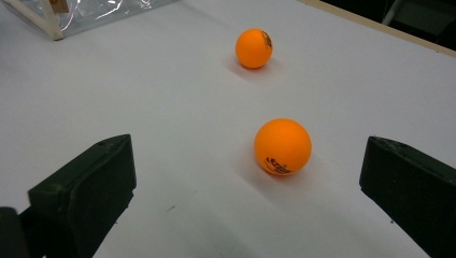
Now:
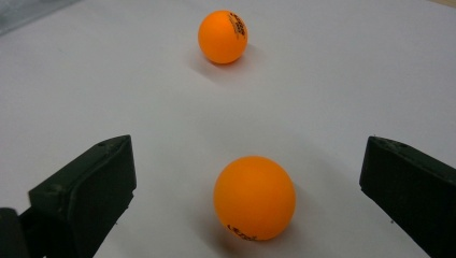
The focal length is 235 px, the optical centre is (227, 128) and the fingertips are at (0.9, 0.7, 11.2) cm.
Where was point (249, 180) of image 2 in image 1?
[282, 129]
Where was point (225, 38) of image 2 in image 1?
[256, 48]
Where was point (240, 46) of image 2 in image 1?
[267, 55]
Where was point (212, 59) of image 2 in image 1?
[244, 64]
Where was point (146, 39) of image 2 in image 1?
[191, 46]
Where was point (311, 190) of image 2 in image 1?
[319, 154]
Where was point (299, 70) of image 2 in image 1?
[310, 78]
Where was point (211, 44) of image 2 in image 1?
[245, 52]
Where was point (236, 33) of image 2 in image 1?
[265, 45]
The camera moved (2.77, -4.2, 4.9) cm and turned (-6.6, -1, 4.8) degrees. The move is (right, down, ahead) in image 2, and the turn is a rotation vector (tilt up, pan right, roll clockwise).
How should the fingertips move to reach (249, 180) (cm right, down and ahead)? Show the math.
Match in image 1: (282, 129)
Lens distortion: small
Without the rotation = (282, 129) rotated by (6.6, 1, -4.8) degrees = (286, 97)
Shift in y = 97 - 180 = -83 px
Pixels from centre = 97 - 128 = -31 px
Depth = (focal length * move down - pixels from centre * move ahead) / shift = (235 * (-4.2) - (-31) * 4.9) / (-83) = (-987 - (-151.9)) / (-83) = -835.1 / (-83) = 10.1 cm
Right of the camera = (x - centre x) * depth / focal length = (249 - 227) * 10.1 / 235 = 0.9 cm
Down from the camera = (y - centre y) * depth / focal length = (180 - 128) * 10.1 / 235 = 2.2 cm
Offset = (right, down, depth) - fingertips = (0.9, 2.2, 10.1) - (0.9, 0.7, 11.2) = (0.0, 1.5, -1.1) cm
Is that point where the fingertips would close? maybe
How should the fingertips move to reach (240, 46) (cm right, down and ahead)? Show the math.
Match in image 1: (267, 55)
Lens distortion: small
Without the rotation = (267, 55) rotated by (6.6, 1, -4.8) degrees = (265, 20)
Shift in y = 20 - 46 = -26 px
Pixels from centre = 20 - 128 = -108 px
Depth = (focal length * move down - pixels from centre * move ahead) / shift = (235 * (-4.2) - (-108) * 4.9) / (-26) = (-987 - (-529.2)) / (-26) = -457.8 / (-26) = 17.6 cm
Right of the camera = (x - centre x) * depth / focal length = (240 - 227) * 17.6 / 235 = 1.0 cm
Down from the camera = (y - centre y) * depth / focal length = (46 - 128) * 17.6 / 235 = -6.1 cm
Offset = (right, down, depth) - fingertips = (1.0, -6.1, 17.6) - (0.9, 0.7, 11.2) = (0.1, -6.8, 6.4) cm
Is that point where the fingertips would close? no
